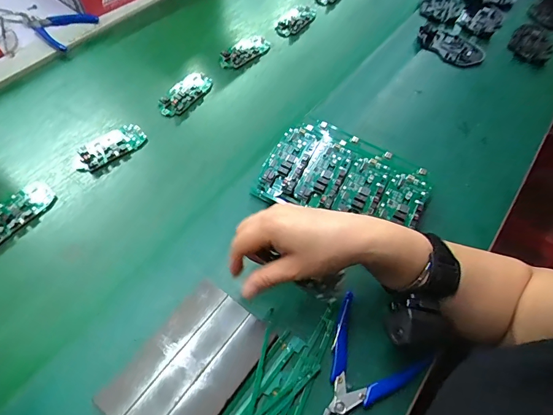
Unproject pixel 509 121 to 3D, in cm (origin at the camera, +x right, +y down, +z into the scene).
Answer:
(41.2, -15.3, 65.5)

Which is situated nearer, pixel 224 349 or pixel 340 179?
pixel 224 349

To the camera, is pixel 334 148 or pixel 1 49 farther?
pixel 1 49

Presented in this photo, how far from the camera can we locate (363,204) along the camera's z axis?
0.428 m

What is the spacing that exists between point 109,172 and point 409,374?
429 millimetres

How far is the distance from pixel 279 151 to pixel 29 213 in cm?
31.1

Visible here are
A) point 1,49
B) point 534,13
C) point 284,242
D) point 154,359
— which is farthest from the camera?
point 534,13

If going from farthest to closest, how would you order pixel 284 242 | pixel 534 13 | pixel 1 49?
pixel 534 13 → pixel 1 49 → pixel 284 242

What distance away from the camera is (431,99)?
1.988ft

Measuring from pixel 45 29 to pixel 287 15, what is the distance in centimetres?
43.0

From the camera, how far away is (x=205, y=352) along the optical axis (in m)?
0.361

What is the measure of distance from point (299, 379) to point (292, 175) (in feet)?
0.736

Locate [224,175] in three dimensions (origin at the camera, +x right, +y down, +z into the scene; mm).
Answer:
(-68, -41, 485)

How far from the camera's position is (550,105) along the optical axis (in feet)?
2.161

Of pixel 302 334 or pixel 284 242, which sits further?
pixel 302 334

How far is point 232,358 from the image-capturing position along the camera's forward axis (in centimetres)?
35.9

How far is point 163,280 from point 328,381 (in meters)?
0.203

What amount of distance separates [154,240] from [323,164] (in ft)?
0.731

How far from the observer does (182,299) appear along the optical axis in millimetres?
397

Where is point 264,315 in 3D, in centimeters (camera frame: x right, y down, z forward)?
(-1.2, 11.3, 38.6)

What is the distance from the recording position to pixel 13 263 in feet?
1.394

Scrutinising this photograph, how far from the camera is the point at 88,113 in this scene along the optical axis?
0.542 meters

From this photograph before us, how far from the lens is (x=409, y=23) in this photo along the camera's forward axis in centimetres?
65.9
